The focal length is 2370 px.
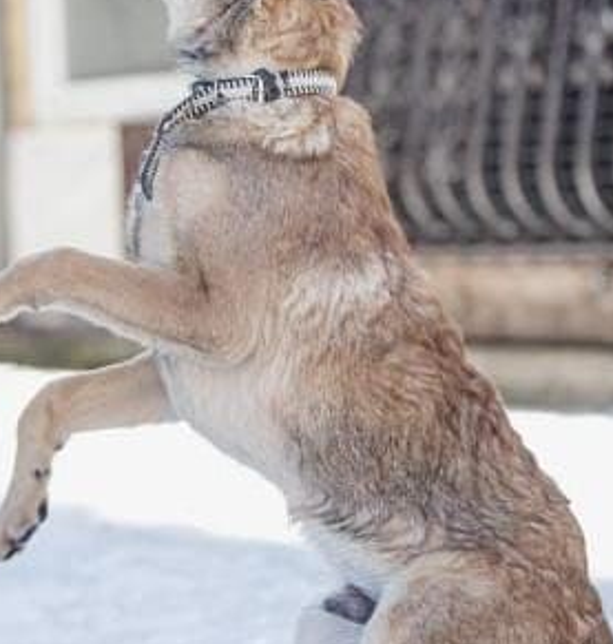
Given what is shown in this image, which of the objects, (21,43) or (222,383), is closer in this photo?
(222,383)

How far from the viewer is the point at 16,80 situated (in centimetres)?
1047

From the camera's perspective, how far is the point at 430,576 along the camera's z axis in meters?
3.36

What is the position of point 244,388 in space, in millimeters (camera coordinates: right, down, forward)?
(-93, 100, 3571)

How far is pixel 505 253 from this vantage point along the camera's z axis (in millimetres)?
9070

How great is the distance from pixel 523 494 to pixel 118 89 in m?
6.83

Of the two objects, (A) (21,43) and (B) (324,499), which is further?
(A) (21,43)

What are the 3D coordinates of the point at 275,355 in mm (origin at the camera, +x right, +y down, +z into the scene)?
(-46, 50, 3539)

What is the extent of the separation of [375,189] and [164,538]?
2563 millimetres

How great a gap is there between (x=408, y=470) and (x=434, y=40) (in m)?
6.13

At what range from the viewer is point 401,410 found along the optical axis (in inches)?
137

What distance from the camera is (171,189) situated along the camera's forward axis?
12.0 feet

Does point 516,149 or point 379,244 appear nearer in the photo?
point 379,244

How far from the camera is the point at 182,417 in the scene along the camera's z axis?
3681 mm

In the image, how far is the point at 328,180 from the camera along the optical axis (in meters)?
3.67

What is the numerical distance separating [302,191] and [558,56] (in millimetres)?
5458

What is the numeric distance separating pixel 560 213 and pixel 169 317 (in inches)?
219

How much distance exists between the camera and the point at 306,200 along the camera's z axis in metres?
3.64

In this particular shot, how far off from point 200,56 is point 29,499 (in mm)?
804

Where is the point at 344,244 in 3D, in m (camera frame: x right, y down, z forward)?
(0.06, -0.12, 3.60)

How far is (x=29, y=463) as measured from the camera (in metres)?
3.66
